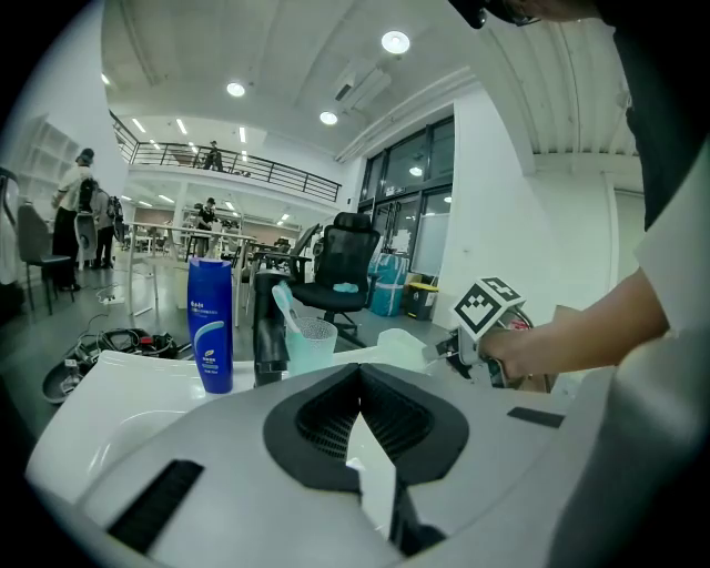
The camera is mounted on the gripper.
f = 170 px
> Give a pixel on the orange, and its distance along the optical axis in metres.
can't see any orange
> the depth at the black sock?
not visible
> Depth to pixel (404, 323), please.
about 2.15m
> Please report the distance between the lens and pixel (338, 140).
about 4.55m
